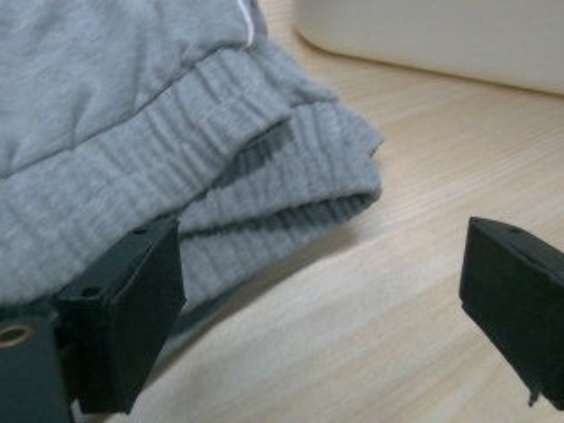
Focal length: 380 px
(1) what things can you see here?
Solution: grey folded garment, wooden surface, off-white object, dark gripper fingers
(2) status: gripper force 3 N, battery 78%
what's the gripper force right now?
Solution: 3 N
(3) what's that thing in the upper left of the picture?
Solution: a folded grey garment
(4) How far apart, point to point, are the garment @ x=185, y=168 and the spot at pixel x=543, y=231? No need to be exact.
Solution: 15 cm
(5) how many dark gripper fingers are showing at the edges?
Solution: two
